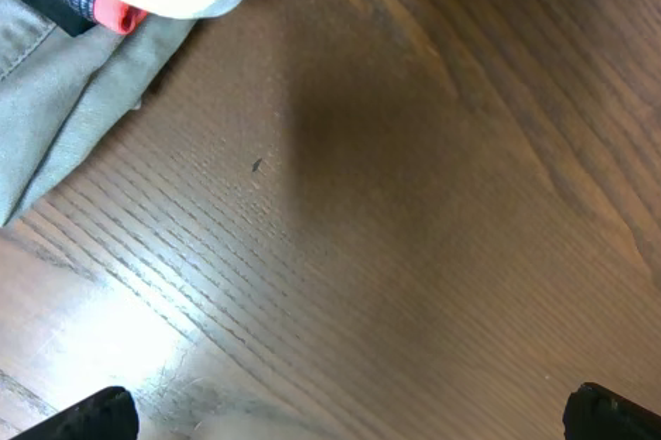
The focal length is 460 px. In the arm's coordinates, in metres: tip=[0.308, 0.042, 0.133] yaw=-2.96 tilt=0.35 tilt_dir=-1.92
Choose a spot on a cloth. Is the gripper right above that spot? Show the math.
Cloth: pixel (16, 90)
Going straight down, the gripper lands at: (300, 268)
Error right in the image ≈ -0.103 m
Error up in the image ≈ 0.076 m
Image right, in the arm's axes = (cos(yaw), sin(yaw)) = (cos(-2.96), sin(-2.96)) = (-0.984, -0.181)
Image up, in the arm's axes = (-sin(yaw), cos(yaw)) = (0.181, -0.984)
Move = error right * image right + error up * image up = -0.103 * (-0.984, -0.181) + 0.076 * (0.181, -0.984) = (0.115, -0.056) m
New position = tip + move = (0.308, 0.042) + (0.115, -0.056) = (0.423, -0.014) m
Length of the move = sqrt(0.115^2 + (-0.056)^2) = 0.128 m
Lined up (within 0.02 m)? 0.128 >= 0.02, so no
